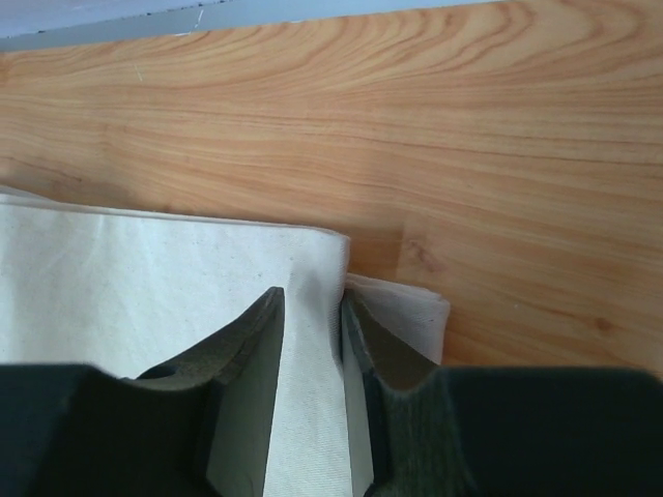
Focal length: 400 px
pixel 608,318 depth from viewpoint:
4.3 inches
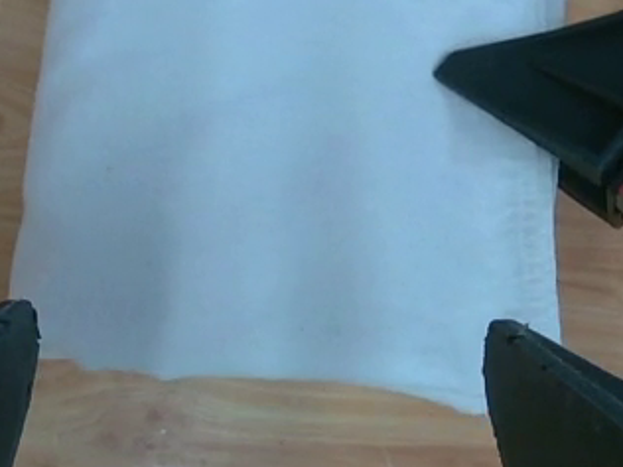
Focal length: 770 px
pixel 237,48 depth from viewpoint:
10.6 inches
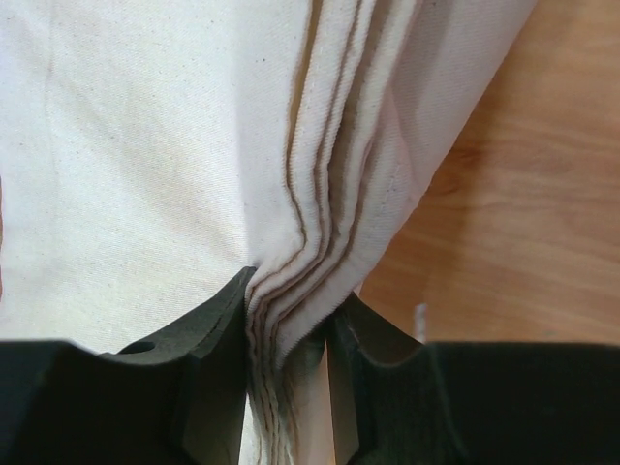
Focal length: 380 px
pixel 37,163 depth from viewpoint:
6.7 inches
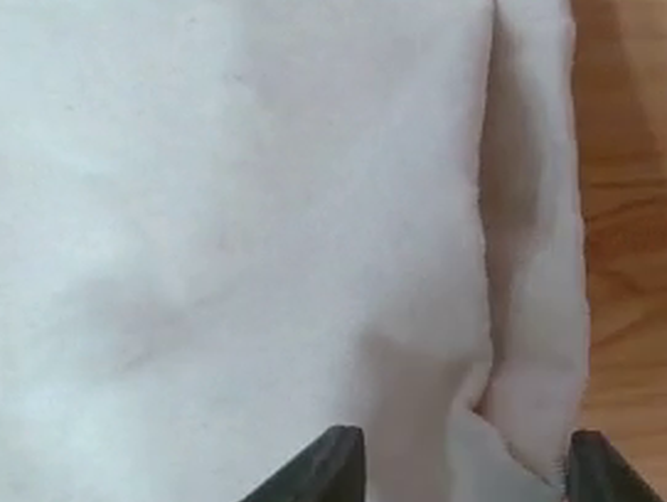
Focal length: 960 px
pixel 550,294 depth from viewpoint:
7.2 inches
